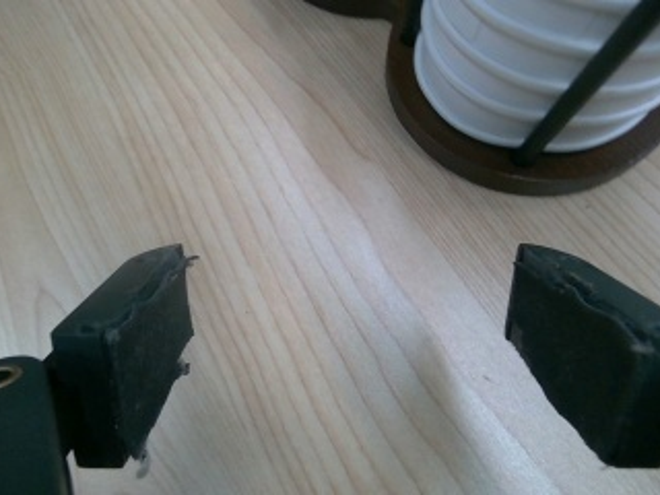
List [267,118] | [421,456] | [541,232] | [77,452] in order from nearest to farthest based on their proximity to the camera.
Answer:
[77,452], [421,456], [541,232], [267,118]

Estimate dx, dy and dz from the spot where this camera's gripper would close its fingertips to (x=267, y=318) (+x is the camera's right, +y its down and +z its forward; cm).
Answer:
(-2.6, 1.8, 3.8)

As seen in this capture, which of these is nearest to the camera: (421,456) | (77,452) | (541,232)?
(77,452)

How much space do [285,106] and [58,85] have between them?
102 millimetres

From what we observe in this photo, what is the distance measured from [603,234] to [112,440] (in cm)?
16.0

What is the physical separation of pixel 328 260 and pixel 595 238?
9.2cm

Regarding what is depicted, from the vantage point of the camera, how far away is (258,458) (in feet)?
0.446

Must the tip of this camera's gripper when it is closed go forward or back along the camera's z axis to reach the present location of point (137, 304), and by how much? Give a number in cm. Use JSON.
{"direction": "back", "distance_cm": 4.1}

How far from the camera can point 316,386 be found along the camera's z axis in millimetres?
143

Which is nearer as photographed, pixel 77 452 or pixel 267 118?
pixel 77 452

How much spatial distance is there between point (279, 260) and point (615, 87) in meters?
0.112

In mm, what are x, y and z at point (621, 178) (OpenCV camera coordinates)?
(105, -25, 165)

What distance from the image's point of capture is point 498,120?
14.6 cm

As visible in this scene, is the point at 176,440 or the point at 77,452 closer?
the point at 77,452

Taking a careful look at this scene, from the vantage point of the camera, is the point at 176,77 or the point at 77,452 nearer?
the point at 77,452

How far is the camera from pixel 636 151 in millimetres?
155

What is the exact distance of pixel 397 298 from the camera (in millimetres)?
152

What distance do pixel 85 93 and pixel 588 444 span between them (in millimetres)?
211

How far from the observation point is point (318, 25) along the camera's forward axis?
0.642 feet

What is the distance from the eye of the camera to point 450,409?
13.9cm

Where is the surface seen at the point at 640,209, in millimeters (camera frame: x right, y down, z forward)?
(109, -13, 160)

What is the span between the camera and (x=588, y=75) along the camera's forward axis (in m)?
0.111

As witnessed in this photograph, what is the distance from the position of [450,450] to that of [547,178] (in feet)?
0.308

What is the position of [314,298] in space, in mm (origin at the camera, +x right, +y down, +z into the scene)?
(-5, 17, 153)

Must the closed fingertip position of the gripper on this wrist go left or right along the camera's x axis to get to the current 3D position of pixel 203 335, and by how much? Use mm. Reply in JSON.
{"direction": "left", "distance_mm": 47}

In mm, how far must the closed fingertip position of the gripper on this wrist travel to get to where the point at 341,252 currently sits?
46

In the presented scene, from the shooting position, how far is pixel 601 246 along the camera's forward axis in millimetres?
156
